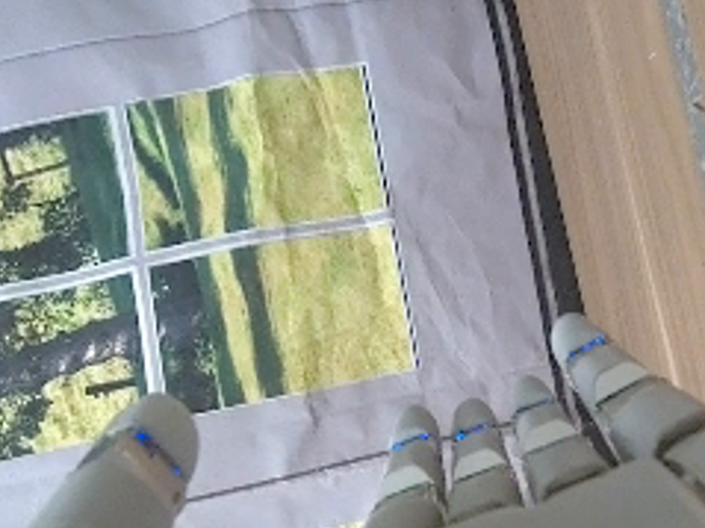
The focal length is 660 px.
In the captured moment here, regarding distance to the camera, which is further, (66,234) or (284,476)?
(66,234)

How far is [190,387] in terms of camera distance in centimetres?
51.4

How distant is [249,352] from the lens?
1.696 feet

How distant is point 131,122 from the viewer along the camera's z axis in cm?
56.6

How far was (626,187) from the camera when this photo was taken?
0.37m

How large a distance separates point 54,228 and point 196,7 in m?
0.20

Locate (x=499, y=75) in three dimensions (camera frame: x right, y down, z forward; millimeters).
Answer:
(127, -143, 564)

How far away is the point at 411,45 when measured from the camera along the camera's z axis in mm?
567

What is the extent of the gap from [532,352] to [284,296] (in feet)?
0.66

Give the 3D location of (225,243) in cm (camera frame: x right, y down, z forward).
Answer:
(-9.3, -1.1, 53.6)

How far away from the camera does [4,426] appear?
53.7cm

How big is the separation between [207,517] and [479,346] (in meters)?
0.24

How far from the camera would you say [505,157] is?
0.55 m

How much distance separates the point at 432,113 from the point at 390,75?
0.143ft

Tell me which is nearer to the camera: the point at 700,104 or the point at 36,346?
the point at 700,104

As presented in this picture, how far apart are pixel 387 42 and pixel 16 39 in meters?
0.29

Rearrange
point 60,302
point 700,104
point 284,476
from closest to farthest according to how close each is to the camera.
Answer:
point 700,104, point 284,476, point 60,302

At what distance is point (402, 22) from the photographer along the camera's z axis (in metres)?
0.57

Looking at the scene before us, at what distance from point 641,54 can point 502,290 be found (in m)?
0.24

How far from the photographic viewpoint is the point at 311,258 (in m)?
0.53

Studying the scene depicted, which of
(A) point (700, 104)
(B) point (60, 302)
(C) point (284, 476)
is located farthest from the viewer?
(B) point (60, 302)

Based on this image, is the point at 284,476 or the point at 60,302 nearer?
the point at 284,476

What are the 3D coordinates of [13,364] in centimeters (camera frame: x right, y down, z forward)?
(-25.3, 7.4, 54.5)
